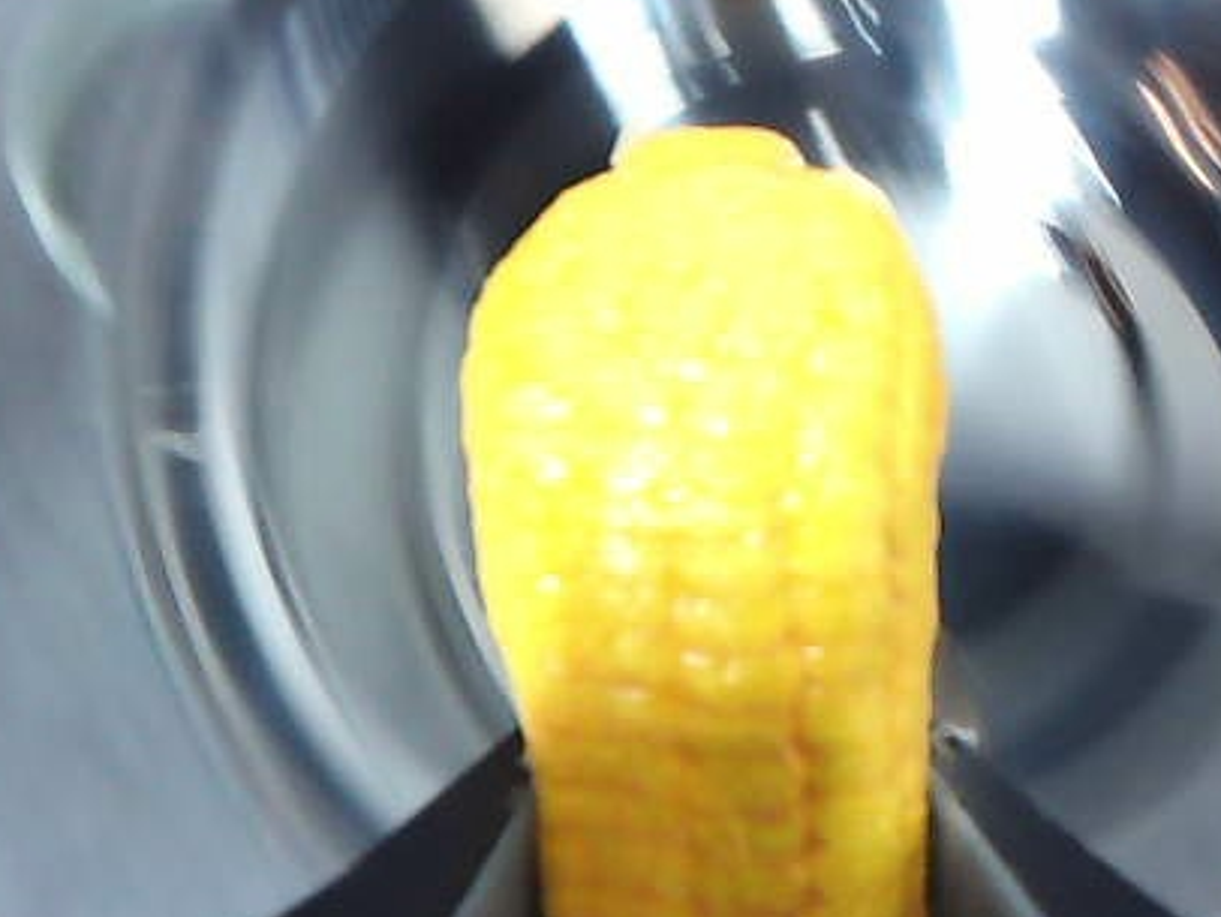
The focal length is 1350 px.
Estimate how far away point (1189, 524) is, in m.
0.303
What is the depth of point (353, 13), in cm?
26.8
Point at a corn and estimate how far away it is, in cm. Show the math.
Pixel: (705, 398)
Opposite edges: (513, 684), (927, 673)
Size in the image = √((927 - 513)² + (684 - 673)²) = 414 px
Physical size ≈ 3.3 cm
Distance = focal length × physical size / size in the image = 1350 × 3.3 / 414 = 10.8 cm
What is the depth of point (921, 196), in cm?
32.0
